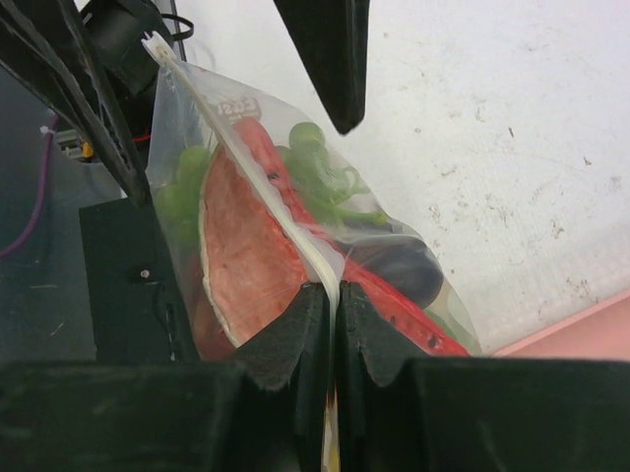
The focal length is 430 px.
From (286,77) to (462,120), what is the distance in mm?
212

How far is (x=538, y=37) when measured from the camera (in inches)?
20.45

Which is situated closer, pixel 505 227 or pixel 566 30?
pixel 505 227

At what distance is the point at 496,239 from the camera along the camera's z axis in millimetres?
445

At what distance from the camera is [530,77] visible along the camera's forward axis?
1.649 ft

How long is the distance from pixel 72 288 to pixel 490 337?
16.53 inches

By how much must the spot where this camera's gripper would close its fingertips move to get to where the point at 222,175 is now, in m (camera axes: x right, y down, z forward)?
(-0.043, -0.042, 0.026)

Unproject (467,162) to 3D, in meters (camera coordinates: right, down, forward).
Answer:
(0.172, -0.083, 0.471)

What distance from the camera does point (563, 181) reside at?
18.19 inches

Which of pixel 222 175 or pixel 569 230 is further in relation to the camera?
pixel 569 230

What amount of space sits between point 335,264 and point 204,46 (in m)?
0.477

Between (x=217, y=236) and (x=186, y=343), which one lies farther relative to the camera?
(x=186, y=343)

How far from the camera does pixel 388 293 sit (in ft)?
0.531

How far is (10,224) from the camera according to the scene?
0.459m

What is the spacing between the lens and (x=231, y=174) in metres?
0.173

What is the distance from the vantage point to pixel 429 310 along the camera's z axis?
0.569ft

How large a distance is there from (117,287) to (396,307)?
1.176 feet

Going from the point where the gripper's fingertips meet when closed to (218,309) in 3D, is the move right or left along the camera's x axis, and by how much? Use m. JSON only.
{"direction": "left", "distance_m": 0.045}

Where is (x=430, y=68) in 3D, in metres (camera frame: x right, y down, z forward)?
(0.141, -0.204, 0.509)

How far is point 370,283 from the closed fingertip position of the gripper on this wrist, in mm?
18

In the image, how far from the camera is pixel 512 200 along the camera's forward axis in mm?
457

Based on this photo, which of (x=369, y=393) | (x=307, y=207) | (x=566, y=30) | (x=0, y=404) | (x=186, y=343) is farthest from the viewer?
(x=566, y=30)

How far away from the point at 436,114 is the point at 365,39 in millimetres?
377

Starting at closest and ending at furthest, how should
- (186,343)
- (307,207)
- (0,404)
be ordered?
1. (0,404)
2. (307,207)
3. (186,343)

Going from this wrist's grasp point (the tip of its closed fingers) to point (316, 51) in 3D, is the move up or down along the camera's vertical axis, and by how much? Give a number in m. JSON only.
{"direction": "up", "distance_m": 0.085}

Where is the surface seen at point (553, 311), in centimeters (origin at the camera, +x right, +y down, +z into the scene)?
(24.4, 7.7, 42.1)

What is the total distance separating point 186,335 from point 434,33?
17.94 inches
